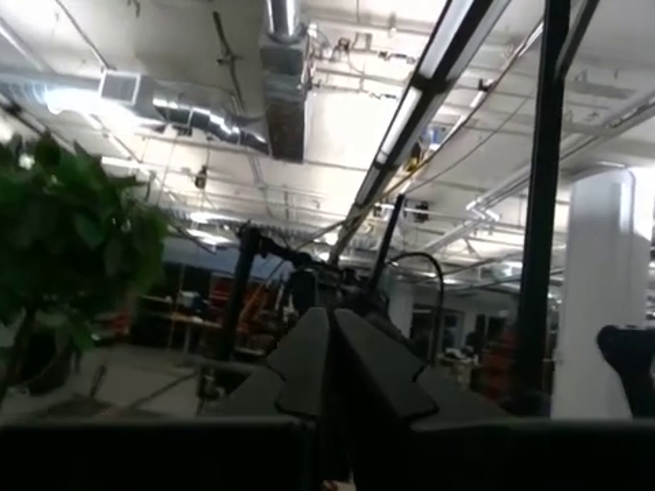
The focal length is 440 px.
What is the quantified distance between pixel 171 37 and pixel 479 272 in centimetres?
379.0

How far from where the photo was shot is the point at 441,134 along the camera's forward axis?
11.844ft

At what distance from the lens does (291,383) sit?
6.7 centimetres

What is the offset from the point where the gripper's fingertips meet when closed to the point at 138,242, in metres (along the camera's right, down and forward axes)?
(-0.178, -0.023, 0.290)

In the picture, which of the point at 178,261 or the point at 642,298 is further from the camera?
the point at 178,261

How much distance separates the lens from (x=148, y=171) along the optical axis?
15.865 ft

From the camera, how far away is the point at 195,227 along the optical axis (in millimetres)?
5088

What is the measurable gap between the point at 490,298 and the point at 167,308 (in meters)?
3.434

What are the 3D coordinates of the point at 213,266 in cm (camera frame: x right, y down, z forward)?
(-129.3, 24.0, 490.4)

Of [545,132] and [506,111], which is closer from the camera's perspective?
[545,132]

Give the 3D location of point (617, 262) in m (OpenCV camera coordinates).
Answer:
(2.195, 0.131, 3.523)

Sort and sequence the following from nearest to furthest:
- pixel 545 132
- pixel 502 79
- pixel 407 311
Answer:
1. pixel 545 132
2. pixel 502 79
3. pixel 407 311

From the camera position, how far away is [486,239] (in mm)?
4961

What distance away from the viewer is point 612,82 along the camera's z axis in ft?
9.523

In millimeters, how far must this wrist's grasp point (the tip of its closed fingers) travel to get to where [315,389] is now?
44

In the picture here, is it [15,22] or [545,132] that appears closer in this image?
[545,132]

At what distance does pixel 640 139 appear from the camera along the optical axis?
11.075 feet

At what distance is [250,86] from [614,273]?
123.41 inches

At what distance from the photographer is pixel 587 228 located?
3.693m

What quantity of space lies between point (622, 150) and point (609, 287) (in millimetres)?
1024

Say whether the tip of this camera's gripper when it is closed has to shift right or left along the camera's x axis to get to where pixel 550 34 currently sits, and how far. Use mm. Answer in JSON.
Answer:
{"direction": "right", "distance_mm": 396}

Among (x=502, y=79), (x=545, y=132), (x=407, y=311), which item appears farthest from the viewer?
(x=407, y=311)

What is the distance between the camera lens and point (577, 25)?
31.33 inches

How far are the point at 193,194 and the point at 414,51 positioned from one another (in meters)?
3.275

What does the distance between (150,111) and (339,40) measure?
1550mm

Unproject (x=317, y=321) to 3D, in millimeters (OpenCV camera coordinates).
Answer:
(-2, 17, 97)

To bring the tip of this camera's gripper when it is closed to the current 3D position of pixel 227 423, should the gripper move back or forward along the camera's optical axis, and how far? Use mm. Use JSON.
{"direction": "back", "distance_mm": 75}
